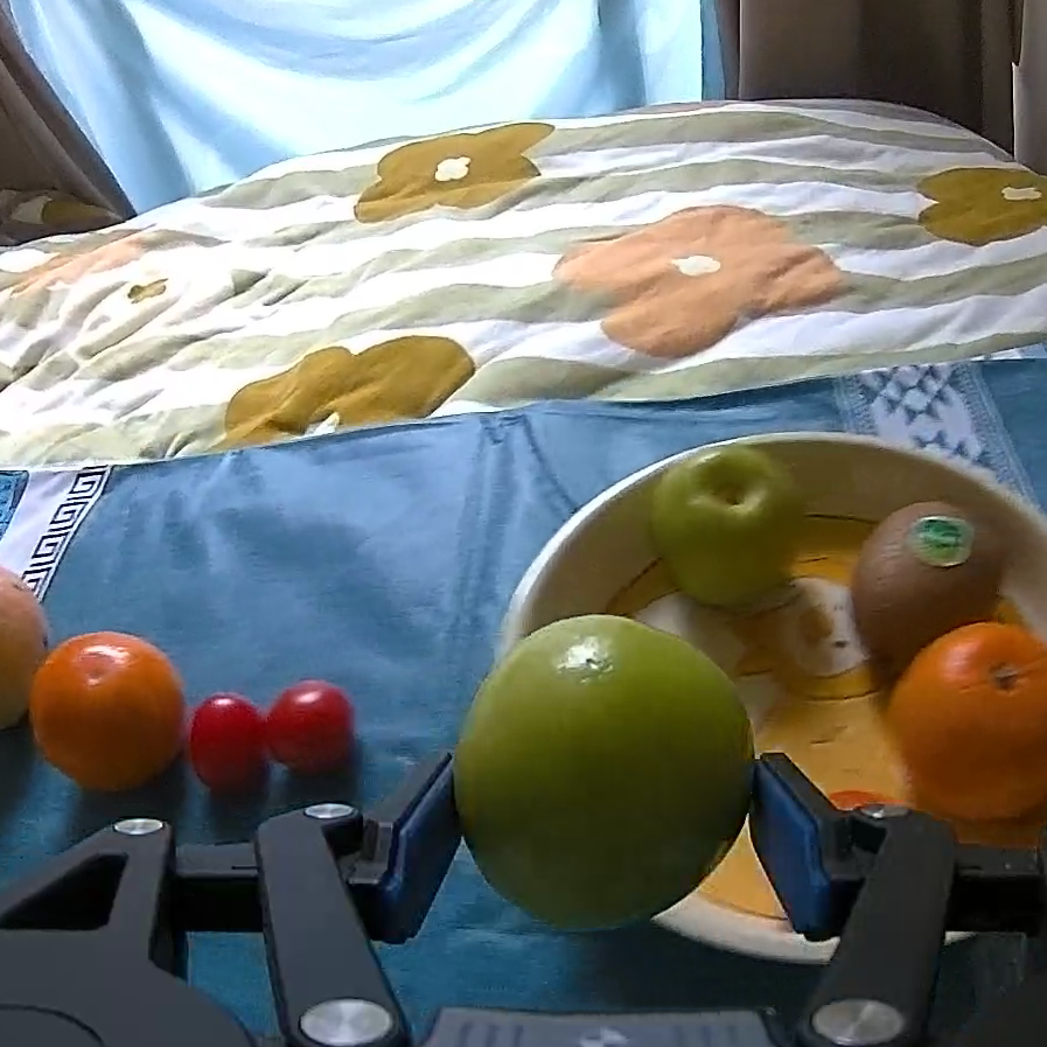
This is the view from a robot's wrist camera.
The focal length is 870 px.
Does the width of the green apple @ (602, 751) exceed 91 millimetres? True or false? false
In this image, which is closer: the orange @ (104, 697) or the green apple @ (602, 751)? Closer: the green apple
